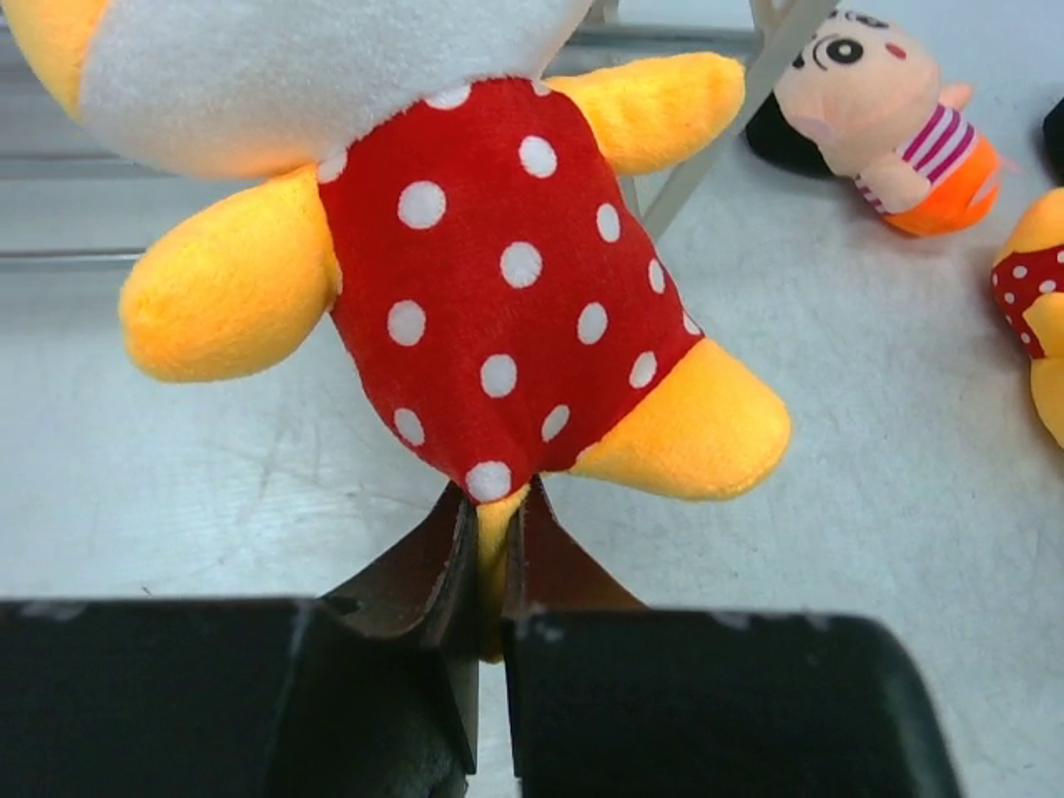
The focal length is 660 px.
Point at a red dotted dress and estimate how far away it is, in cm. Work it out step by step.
Location: (507, 315)
Endpoints: (399, 115), (581, 451)
Size in the image = sqrt((581 - 399)**2 + (451 - 115)**2) = 382 px
Physical size ~ 7.1 cm
Distance = focal length * physical size / size in the image = 660 * 7.1 / 382 = 12.3 cm
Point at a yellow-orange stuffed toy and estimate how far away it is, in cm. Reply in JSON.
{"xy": [1028, 266], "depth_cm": 42.4}
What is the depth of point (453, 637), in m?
0.07
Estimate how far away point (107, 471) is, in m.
0.35
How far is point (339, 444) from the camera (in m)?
0.37
